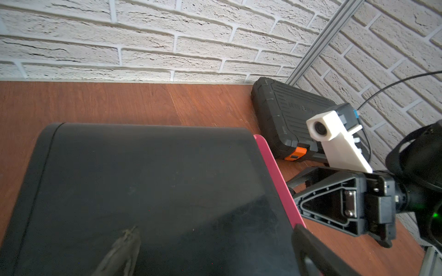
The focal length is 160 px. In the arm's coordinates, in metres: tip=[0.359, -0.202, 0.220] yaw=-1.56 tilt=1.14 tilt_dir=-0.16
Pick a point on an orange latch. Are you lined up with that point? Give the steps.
Orange latch: at (296, 153)
Where the gripper would land if it went straight down: (206, 236)
Gap right in the image ~ 0.278 m
Gap up in the image ~ 0.209 m
Image right, in the arm's axes = (cos(yaw), sin(yaw)) = (cos(-1.56), sin(-1.56)) = (0.011, -1.000)
Image up, in the arm's axes = (-sin(yaw), cos(yaw)) = (1.000, 0.011)
Move = gap right * image right + gap up * image up = 0.278 * (0.011, -1.000) + 0.209 * (1.000, 0.011) = (0.212, -0.276) m
New position = tip + move = (0.359, -0.202) + (0.212, -0.276) = (0.571, -0.478) m
Length of the move = sqrt(0.212**2 + (-0.276)**2) = 0.348 m
Lined up (within 0.02 m)? 0.348 >= 0.02, so no
